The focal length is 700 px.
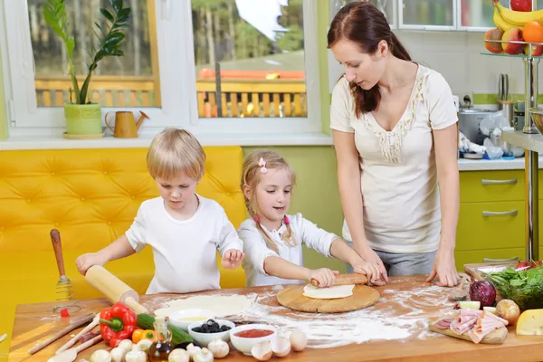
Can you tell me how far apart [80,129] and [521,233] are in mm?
2258

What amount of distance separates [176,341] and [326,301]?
0.42 metres

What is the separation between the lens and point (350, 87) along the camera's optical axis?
2.18 meters

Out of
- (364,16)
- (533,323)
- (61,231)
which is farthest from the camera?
(61,231)

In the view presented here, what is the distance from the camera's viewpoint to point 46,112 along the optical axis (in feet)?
12.1

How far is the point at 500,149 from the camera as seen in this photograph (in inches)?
137

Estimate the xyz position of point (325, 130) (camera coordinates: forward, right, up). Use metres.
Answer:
(3.79, 0.29, 0.27)

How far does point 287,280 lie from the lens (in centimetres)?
223

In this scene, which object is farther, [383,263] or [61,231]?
[61,231]

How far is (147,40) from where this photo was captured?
12.3 ft

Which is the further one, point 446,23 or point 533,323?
point 446,23

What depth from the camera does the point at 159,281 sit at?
7.05ft

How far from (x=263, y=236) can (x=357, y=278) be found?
1.38ft

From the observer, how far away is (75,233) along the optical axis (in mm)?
3367

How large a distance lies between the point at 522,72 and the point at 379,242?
7.16ft

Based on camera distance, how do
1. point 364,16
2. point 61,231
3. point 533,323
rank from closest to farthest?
point 533,323 → point 364,16 → point 61,231

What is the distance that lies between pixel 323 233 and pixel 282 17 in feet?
6.12

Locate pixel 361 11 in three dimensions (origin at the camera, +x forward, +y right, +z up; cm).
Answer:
(202, 26, 49)

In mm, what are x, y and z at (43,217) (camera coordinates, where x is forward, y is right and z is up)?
(3355, -1092, -176)

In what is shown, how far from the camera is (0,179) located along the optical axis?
10.9ft

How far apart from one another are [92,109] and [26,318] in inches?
73.7

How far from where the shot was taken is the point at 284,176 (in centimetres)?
222

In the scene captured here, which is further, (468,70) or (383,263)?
(468,70)
